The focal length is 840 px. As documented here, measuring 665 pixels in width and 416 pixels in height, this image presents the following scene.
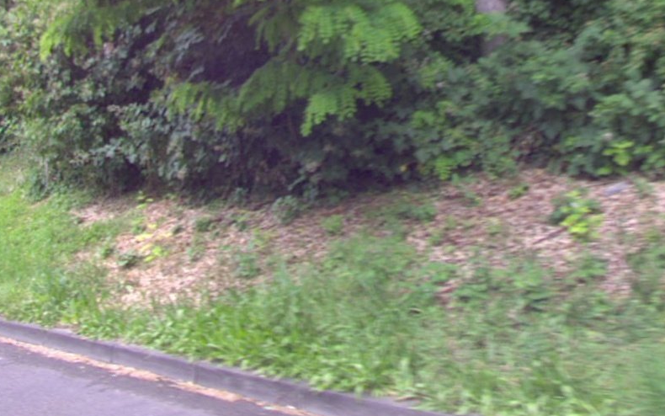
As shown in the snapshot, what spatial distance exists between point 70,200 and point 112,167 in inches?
71.2

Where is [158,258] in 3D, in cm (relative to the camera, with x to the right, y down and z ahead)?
(-170, 48, 815)

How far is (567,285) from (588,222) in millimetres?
757

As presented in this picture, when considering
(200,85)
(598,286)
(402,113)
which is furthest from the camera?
(200,85)

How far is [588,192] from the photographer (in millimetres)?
6773

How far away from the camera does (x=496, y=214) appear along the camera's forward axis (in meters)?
7.08

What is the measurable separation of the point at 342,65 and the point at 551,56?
7.57ft

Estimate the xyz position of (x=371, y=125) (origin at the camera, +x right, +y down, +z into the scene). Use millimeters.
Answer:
(361, -756, 7935)

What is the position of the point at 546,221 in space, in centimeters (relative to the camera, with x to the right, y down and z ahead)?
(164, 10, 662)

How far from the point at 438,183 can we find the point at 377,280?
5.74 ft

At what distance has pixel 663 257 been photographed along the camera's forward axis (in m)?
5.73

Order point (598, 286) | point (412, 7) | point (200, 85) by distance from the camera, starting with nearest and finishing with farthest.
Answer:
point (598, 286)
point (412, 7)
point (200, 85)

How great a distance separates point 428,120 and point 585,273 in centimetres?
261

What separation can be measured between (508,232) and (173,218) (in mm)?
4321

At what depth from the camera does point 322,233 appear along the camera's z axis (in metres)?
7.56

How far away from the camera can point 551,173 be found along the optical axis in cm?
744

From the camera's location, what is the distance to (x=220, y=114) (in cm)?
923

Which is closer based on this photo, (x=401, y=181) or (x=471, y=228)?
(x=471, y=228)

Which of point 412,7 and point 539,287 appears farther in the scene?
point 412,7

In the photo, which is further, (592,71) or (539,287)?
(592,71)

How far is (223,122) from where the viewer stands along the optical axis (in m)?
8.11

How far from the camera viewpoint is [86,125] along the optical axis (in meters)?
10.4

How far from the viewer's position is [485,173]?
785 cm
